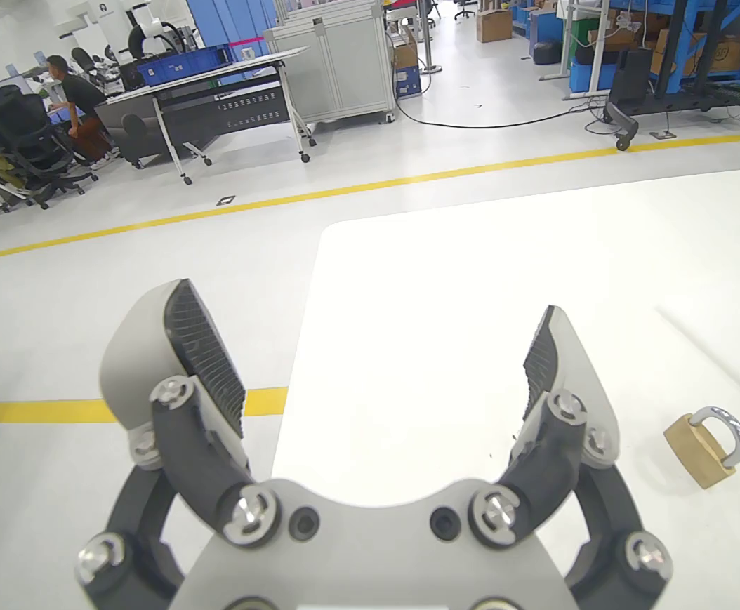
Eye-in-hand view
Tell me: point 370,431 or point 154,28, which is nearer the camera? point 370,431
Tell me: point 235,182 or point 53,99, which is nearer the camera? point 235,182
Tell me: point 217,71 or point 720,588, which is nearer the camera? point 720,588
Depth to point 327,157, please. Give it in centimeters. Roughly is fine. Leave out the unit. 261
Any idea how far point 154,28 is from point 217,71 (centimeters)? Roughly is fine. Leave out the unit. 154
